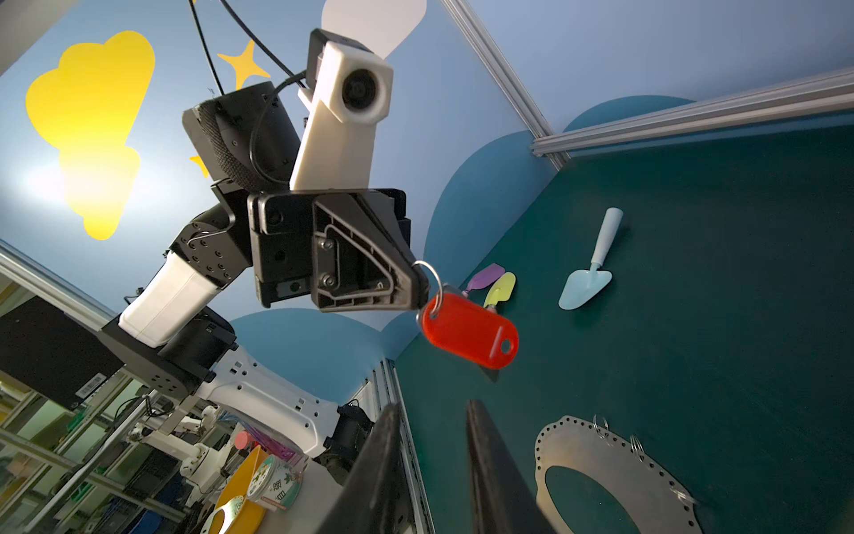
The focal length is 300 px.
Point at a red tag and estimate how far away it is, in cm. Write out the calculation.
Location: (467, 330)
Opposite edges: (459, 355), (479, 306)
Apparent size = √((479 − 459)² + (355 − 306)²) = 53 px
Real size ≈ 2.2 cm
Depth = focal length × real size ÷ apparent size = 300 × 2.2 ÷ 53 = 12.5 cm
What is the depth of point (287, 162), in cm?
21.8
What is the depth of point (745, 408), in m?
0.273
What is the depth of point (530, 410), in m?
0.422
